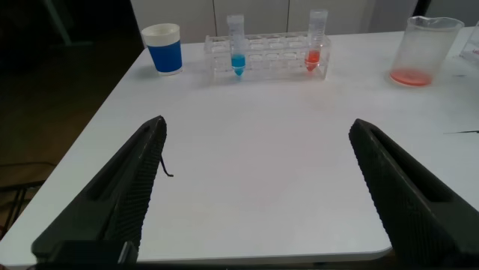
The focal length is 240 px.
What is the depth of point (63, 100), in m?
1.991
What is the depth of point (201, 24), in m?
1.305
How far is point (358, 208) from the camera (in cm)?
27.0
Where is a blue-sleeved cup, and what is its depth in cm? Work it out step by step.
Position in the image: (160, 34)
Endpoints: (160, 24), (163, 74)
Size in pixels = sqrt((163 - 160)^2 + (74 - 24)^2) = 50 px
Real size: about 10.6 cm
Distance from the camera = focal length * real size / size in pixels = 240 * 10.6 / 50 = 50.9 cm
